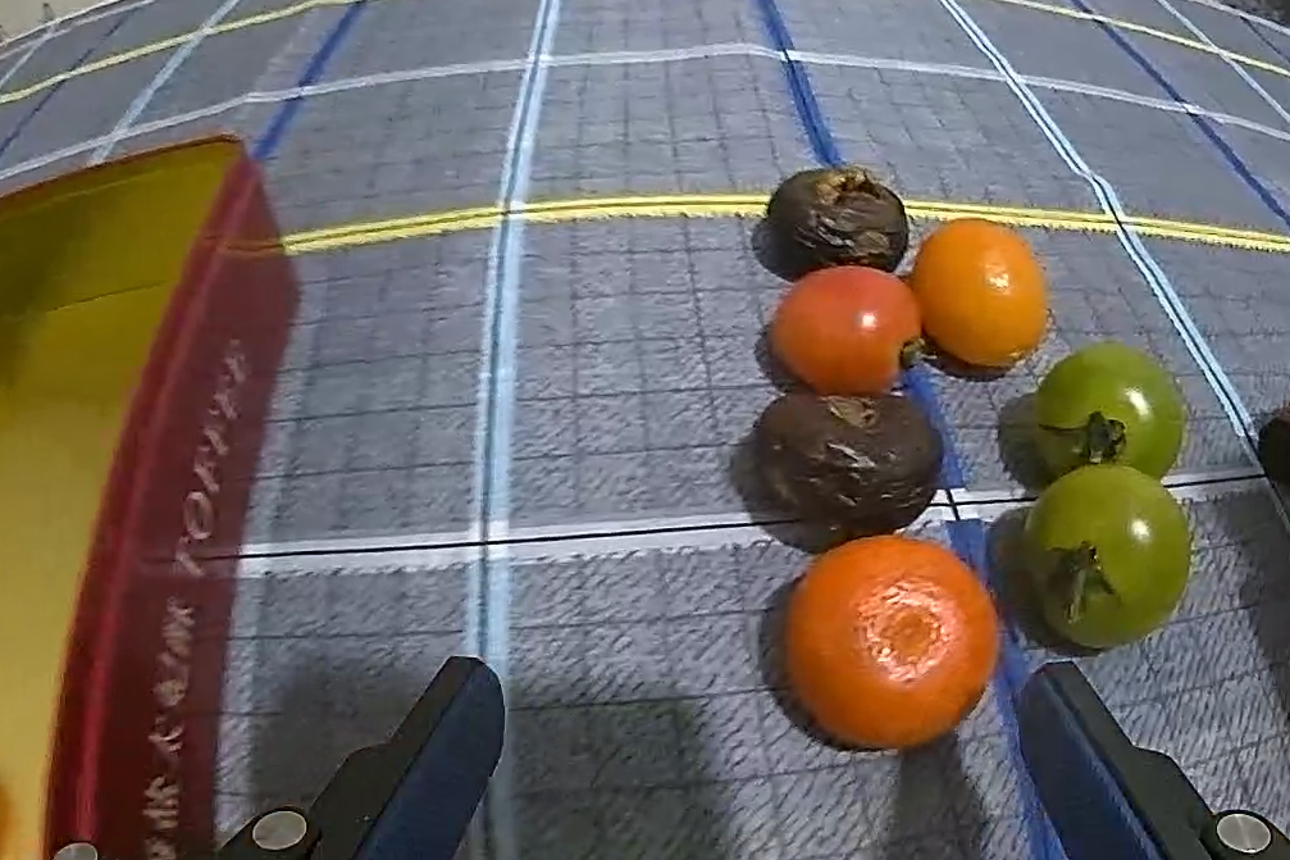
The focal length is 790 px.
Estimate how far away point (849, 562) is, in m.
0.133
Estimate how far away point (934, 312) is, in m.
0.188
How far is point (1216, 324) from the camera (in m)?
0.228
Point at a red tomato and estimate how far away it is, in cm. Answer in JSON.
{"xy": [844, 328], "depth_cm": 17.1}
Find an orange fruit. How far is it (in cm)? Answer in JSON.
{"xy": [979, 294], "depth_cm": 18.1}
